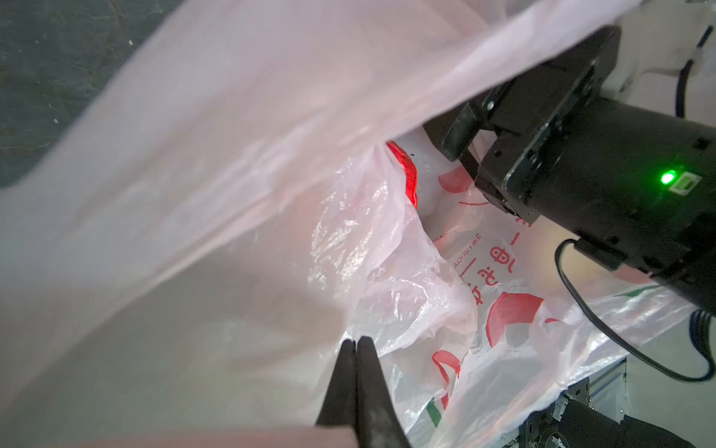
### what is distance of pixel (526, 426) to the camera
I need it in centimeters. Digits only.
33.8

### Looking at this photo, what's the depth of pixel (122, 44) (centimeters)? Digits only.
14.4

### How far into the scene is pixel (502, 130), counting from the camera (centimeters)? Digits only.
10.9

